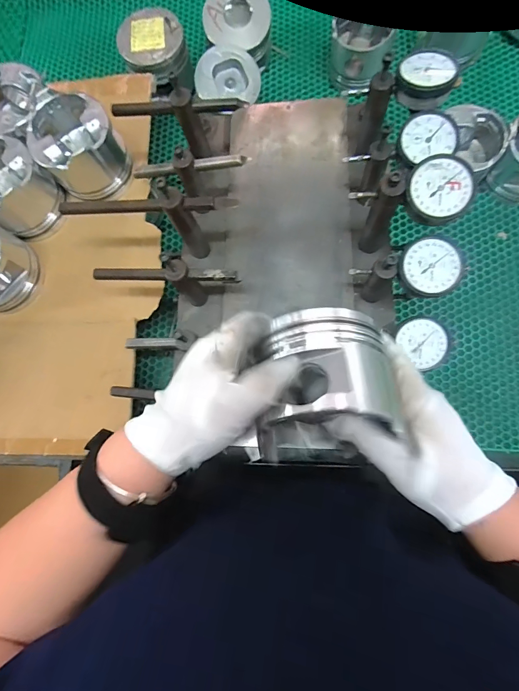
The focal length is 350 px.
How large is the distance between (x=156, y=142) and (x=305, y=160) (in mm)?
241

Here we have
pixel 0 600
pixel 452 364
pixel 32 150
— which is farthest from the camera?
pixel 452 364

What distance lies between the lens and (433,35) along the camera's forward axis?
0.546 meters

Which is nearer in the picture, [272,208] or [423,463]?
[423,463]

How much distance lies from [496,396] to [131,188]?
58.6cm

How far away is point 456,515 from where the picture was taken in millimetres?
232

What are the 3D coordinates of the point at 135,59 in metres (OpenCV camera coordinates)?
(-0.191, -0.439, 0.539)

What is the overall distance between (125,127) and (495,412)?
644 millimetres

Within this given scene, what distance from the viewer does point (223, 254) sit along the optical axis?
0.421 meters

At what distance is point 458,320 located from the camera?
513 millimetres

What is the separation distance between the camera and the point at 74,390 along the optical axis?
0.440 metres

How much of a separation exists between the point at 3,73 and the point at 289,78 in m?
0.433

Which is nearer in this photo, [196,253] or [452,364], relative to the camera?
[196,253]

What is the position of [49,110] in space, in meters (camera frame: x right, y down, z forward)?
(-0.262, -0.294, 0.438)

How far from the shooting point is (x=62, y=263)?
18.38 inches

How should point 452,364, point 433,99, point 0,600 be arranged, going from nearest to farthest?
point 0,600 → point 433,99 → point 452,364

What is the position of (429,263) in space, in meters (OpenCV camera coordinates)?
(0.154, -0.074, 0.318)

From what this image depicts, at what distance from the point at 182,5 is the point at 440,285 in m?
0.806

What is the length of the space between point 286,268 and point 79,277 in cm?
27.4

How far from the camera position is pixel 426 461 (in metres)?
0.235

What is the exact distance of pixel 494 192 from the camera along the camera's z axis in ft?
1.766

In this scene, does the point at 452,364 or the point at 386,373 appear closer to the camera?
the point at 386,373

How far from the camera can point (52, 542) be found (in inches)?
9.21
